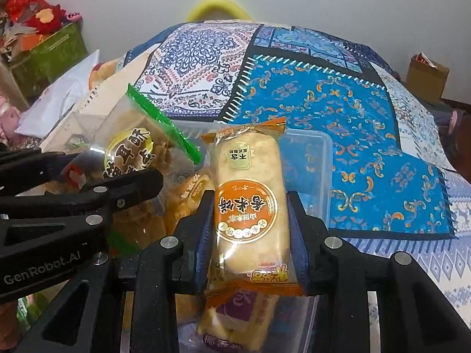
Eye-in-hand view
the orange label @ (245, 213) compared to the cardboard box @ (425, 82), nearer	The orange label
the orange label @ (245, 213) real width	0.03 meters
